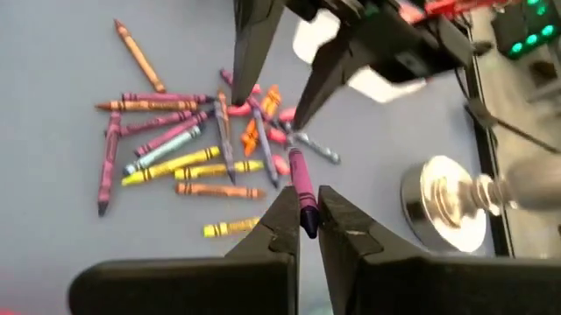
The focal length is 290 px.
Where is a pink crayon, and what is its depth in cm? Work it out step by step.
Location: (131, 129)
Opposite edges: (120, 132), (191, 113)
Span in pixels = sqrt((191 - 120)^2 + (132 - 113)^2) = 73 px
Real span ≈ 6.7 cm
Distance = focal length * real span / span in pixels = 290 * 6.7 / 73 = 26.6 cm
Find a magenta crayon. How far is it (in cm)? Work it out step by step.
Location: (111, 139)
Opposite edges: (100, 216), (116, 111)
Span in pixels = sqrt((116 - 100)^2 + (216 - 111)^2) = 106 px
Real span ≈ 9.1 cm
Distance = focal length * real span / span in pixels = 290 * 9.1 / 106 = 24.9 cm
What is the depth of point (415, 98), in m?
0.485
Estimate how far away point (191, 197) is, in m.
0.270
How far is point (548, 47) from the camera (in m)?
3.421
